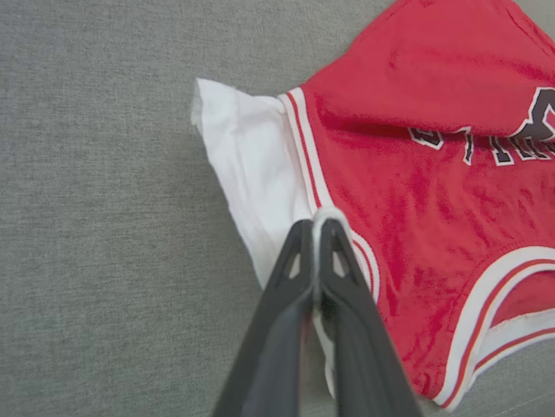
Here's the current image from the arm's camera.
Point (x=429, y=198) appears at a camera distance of 0.222 metres.
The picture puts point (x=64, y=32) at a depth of 0.192 metres.
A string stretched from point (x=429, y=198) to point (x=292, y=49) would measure 0.128 metres.
